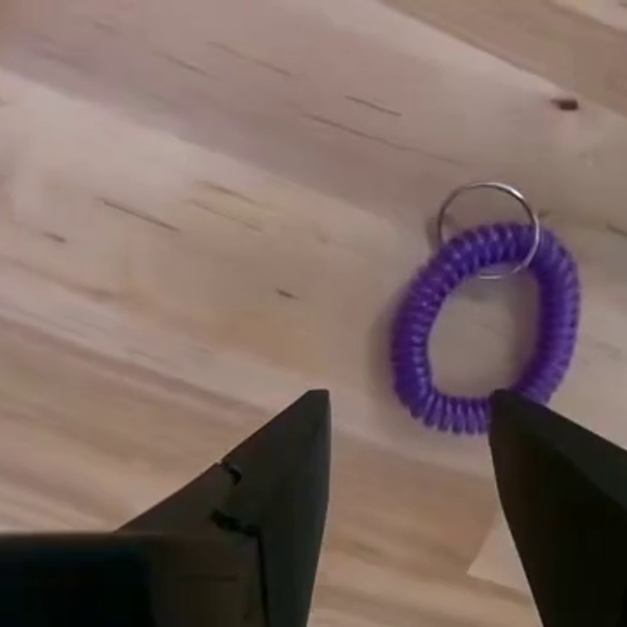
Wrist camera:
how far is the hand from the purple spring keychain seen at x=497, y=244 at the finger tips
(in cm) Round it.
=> Roughly 5 centimeters.
